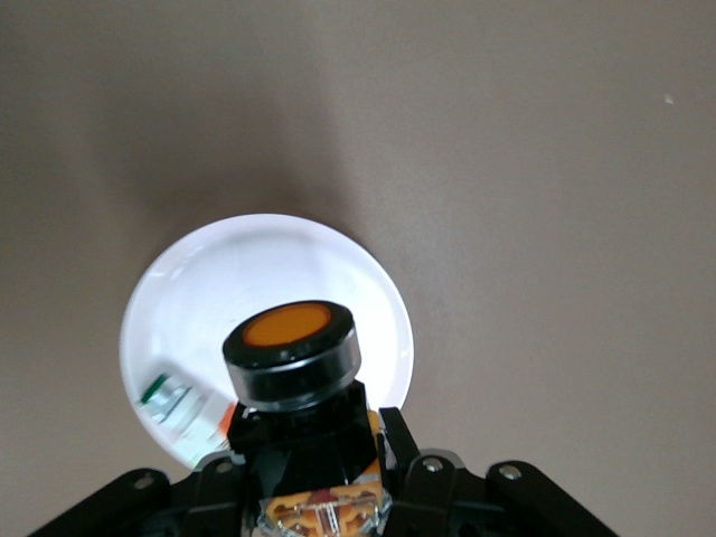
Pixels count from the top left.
Query: Say whether pixel (329, 432) sits closer to the lens than pixel (609, 187) does.
a. No
b. Yes
Result: b.
Query: Calculate the distance from pixel (609, 187) to pixel (329, 432).
a. 169 centimetres
b. 27 centimetres
c. 91 centimetres
d. 49 centimetres
Result: b.
Query: Need to know the nearer one: pixel (670, 335) or pixel (467, 33).
a. pixel (467, 33)
b. pixel (670, 335)
Result: a.
Query: Answer this for the image: pixel (489, 496) closer to the camera than pixel (75, 491)?
a. No
b. Yes
Result: b.
Query: Is pixel (631, 143) out past 40 centimetres from the camera?
a. No
b. Yes
Result: a.
Query: How far is pixel (489, 496) from pixel (670, 335)?
a. 28 centimetres
b. 16 centimetres
Result: a.
